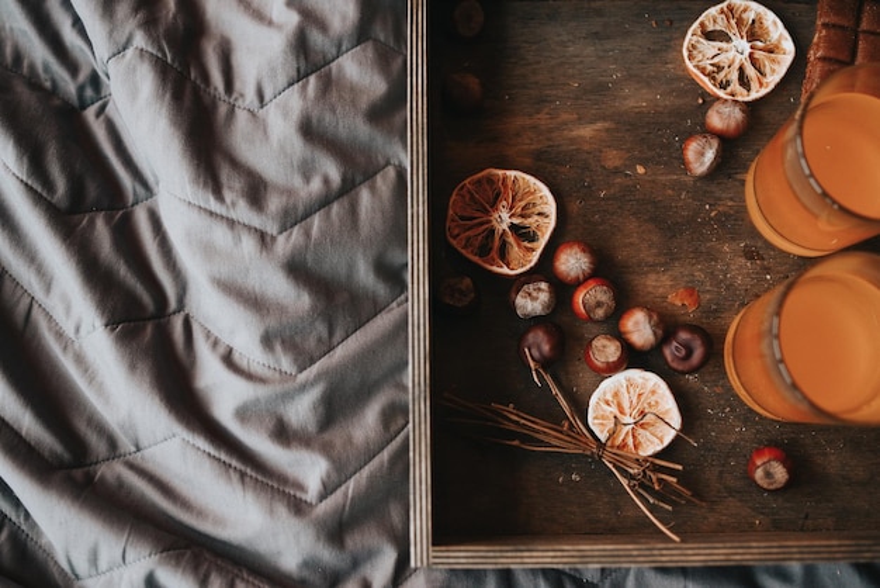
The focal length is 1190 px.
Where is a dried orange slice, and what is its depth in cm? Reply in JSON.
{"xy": [501, 220], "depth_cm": 59.8}
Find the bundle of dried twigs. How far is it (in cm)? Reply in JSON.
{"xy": [581, 442], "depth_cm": 57.9}
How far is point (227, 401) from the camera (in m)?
0.635
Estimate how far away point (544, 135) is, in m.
0.612
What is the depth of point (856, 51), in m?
0.607
